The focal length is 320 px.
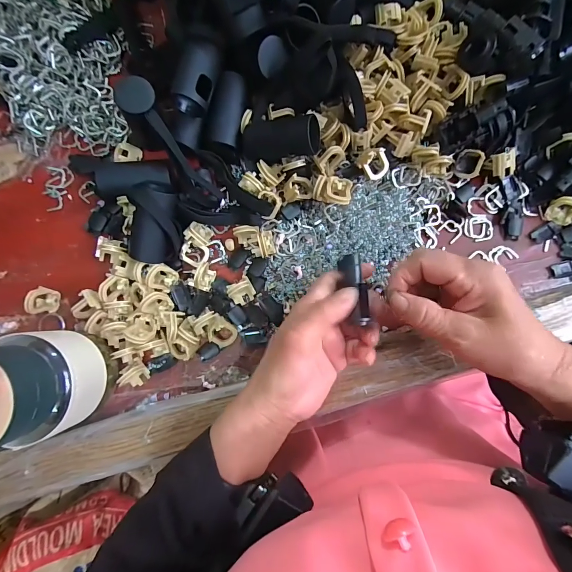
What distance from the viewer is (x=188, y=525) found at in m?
0.200

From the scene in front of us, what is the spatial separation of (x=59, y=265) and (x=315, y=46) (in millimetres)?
289

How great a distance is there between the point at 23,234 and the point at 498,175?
437 mm

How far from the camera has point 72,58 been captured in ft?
0.963

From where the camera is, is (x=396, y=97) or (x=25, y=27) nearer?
(x=396, y=97)

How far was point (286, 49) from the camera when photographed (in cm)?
26.3

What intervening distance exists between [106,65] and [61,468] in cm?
36.7

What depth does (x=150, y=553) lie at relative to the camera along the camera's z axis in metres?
0.196

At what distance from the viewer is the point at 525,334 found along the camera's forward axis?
0.623 ft

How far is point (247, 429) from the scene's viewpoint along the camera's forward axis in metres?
0.210

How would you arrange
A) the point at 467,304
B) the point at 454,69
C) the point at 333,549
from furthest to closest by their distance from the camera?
the point at 454,69, the point at 467,304, the point at 333,549

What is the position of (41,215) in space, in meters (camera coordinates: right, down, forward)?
(-0.230, -0.067, 0.302)

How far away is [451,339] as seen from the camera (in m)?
0.199

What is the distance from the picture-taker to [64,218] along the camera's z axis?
0.303 meters

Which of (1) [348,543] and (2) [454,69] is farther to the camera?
(2) [454,69]

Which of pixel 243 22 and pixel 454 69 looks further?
pixel 454 69

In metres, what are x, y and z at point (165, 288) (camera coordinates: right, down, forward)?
(-0.108, 0.002, 0.288)

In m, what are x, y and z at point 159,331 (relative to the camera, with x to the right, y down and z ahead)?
(-0.111, 0.040, 0.283)

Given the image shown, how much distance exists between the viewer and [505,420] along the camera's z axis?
0.353 meters

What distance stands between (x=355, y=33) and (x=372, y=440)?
1.119 ft

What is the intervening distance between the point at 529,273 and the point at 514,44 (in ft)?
0.605

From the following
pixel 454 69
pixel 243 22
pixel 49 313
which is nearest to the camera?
pixel 243 22

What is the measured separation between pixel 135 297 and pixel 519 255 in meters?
0.352
